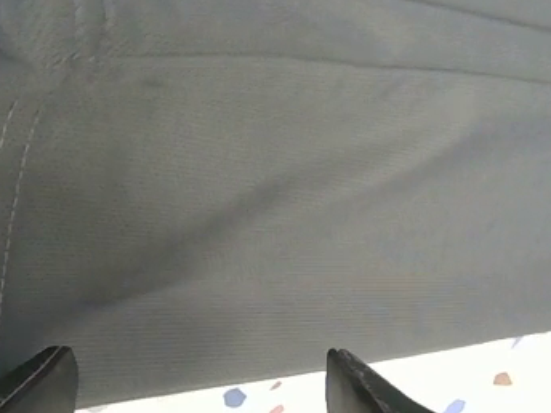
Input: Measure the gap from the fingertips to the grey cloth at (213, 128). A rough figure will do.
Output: 6 centimeters
